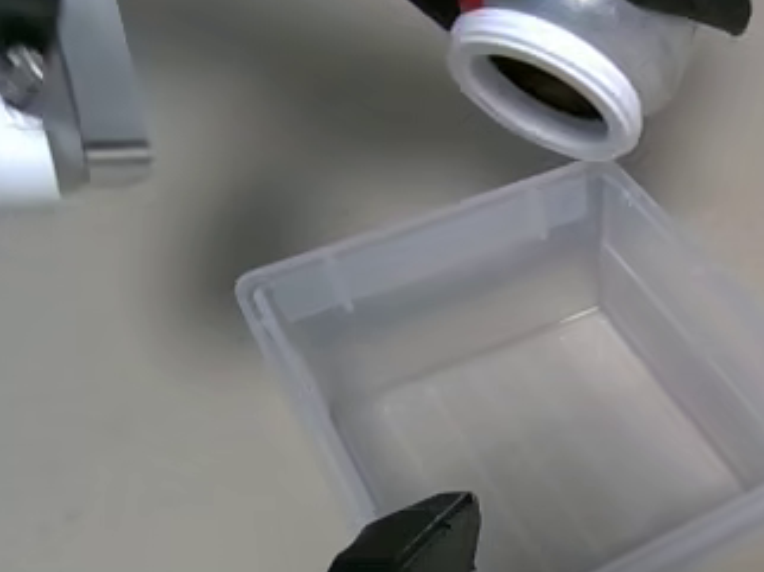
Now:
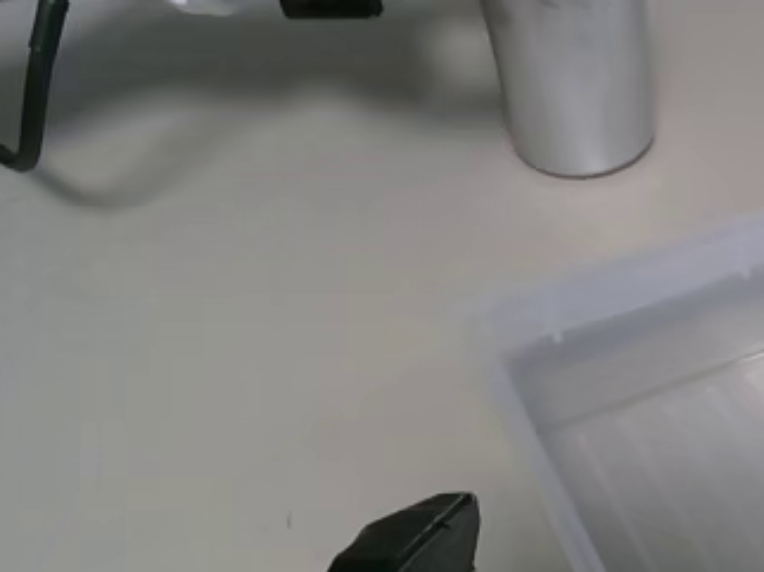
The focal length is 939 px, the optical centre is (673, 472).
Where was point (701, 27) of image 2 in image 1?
out of view
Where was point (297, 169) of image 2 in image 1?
hidden
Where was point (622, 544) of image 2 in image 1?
hidden
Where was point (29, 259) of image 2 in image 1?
out of view
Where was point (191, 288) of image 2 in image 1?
out of view
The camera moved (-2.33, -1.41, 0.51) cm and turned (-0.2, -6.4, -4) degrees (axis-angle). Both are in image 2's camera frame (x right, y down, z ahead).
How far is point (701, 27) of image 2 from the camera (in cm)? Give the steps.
Match in image 1: out of view, so can't triangulate
Depth by eye ≈ 43.1 cm
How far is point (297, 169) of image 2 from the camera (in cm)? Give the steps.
Match in image 1: hidden, so can't triangulate
Depth by eye ≈ 36.5 cm
